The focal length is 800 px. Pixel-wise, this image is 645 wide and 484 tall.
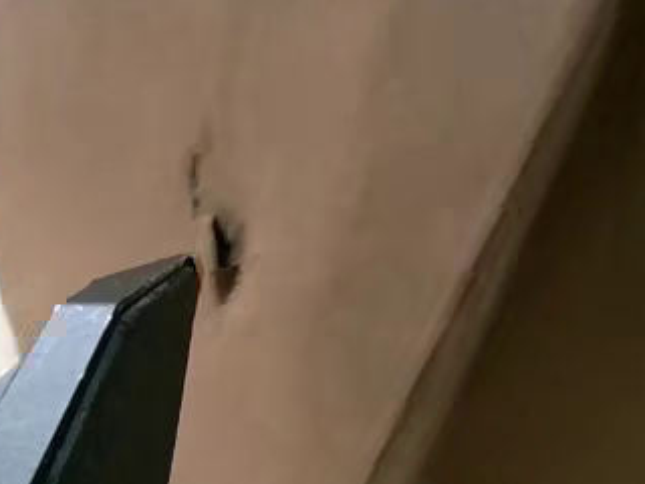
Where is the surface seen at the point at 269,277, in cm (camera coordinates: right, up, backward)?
(-0.7, -0.5, -11.2)

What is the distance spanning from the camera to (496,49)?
7.8 cm

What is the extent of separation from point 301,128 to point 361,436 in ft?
0.133

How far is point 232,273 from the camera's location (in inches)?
4.81

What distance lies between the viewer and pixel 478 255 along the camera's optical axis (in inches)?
3.16

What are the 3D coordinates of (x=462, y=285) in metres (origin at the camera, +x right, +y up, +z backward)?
(0.015, -0.005, -0.082)

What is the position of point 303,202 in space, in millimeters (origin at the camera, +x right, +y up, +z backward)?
(-2, 5, -105)

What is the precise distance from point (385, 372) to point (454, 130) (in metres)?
0.028

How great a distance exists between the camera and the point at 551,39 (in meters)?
0.073

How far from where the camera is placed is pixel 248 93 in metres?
0.118

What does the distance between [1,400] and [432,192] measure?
0.150ft

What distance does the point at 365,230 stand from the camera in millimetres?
93

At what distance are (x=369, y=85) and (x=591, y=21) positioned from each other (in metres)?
0.029

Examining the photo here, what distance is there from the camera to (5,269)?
8.68 inches

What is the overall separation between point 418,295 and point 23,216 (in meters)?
0.156

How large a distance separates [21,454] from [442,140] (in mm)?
49

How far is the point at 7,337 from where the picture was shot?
0.672 feet

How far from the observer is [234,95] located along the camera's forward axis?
0.122 metres
